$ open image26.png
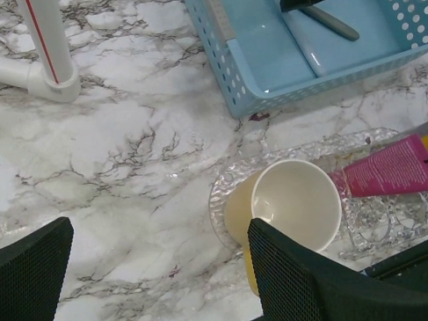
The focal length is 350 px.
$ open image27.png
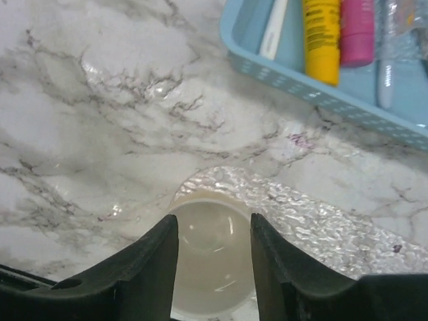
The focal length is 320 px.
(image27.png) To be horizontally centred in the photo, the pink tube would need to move left.
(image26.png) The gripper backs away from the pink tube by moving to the left.
